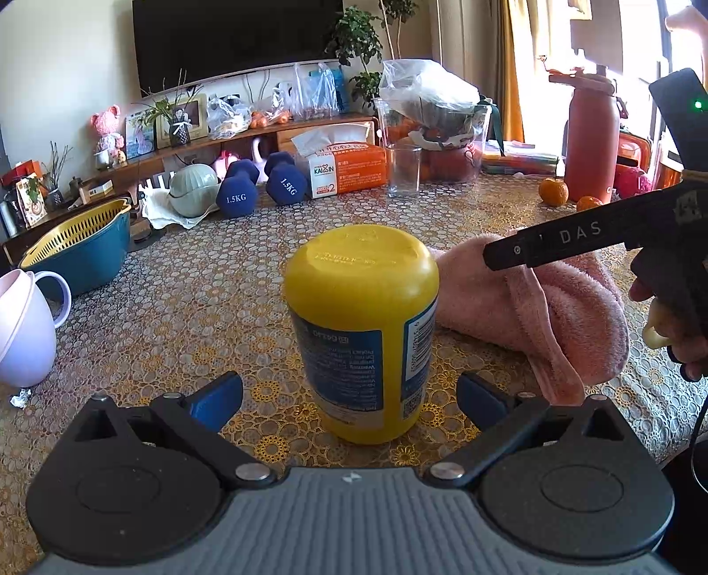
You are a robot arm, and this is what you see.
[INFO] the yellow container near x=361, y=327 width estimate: 5.6cm.
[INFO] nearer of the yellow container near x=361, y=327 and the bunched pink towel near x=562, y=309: The yellow container.
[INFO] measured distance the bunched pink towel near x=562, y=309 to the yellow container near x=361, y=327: 14.9cm.
